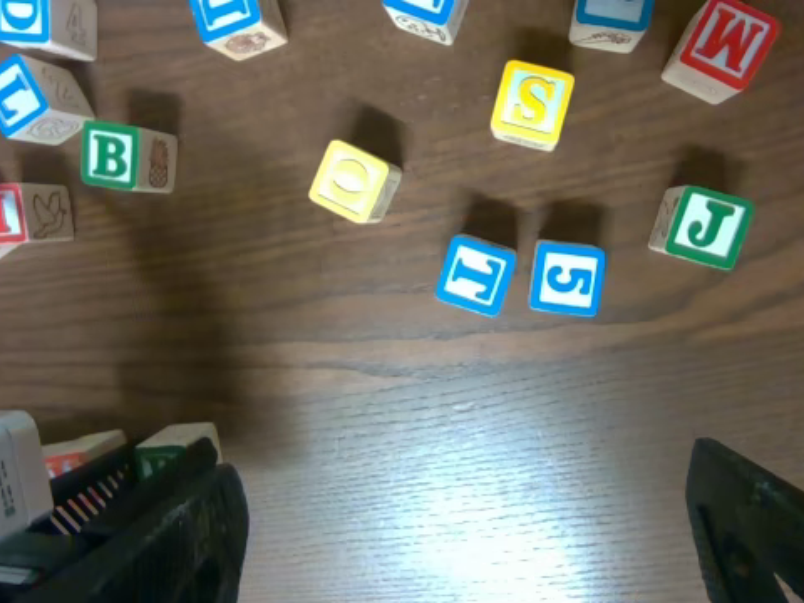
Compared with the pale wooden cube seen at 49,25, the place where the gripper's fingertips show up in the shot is lower.
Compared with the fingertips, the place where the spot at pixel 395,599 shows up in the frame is lower.
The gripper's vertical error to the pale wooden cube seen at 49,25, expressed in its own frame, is 83 millimetres up.
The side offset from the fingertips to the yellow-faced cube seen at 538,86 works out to 37 millimetres to the right.
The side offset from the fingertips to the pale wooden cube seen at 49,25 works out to 190 millimetres to the left.
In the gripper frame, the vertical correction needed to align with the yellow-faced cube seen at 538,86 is 58 millimetres up.
